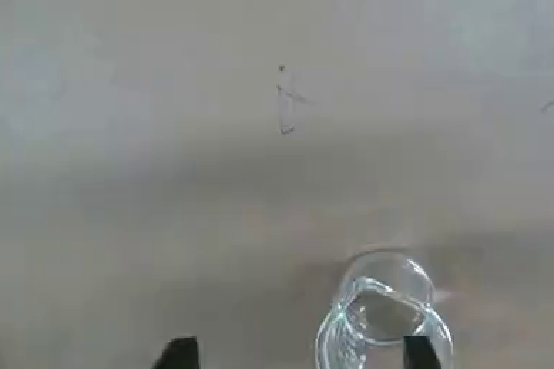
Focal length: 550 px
what's the side-to-side gap from the fingers to the cup located at <376, 326>
Roughly is fine. Write numbers in words.
Right three centimetres.
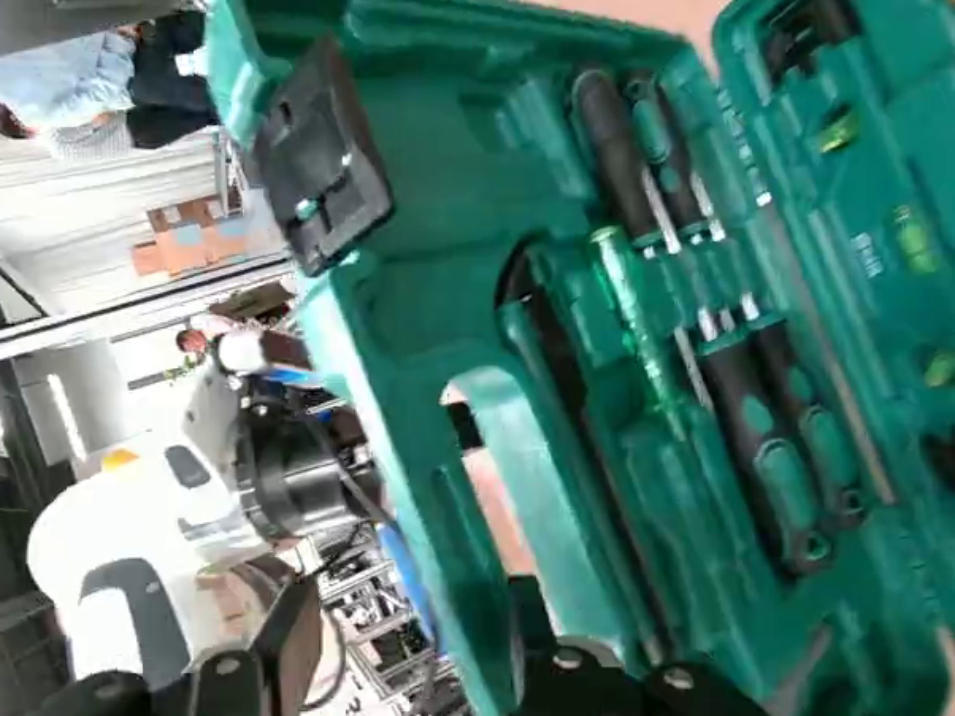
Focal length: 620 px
what's the side-to-side gap from the fingers to the dark latch located at <321, 150>
Roughly is fine. Write numbers in words.
Left two centimetres.
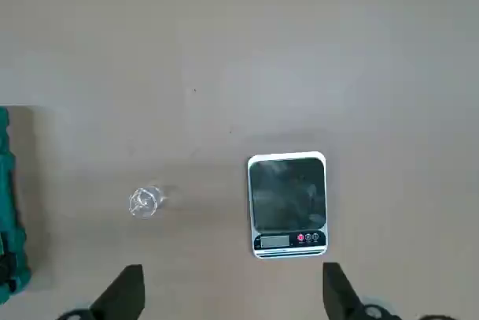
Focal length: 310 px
what's the side-to-side gap from the fingers to the scale located at <287, 202>
Roughly is fine. Write numbers in words.
Right seven centimetres.
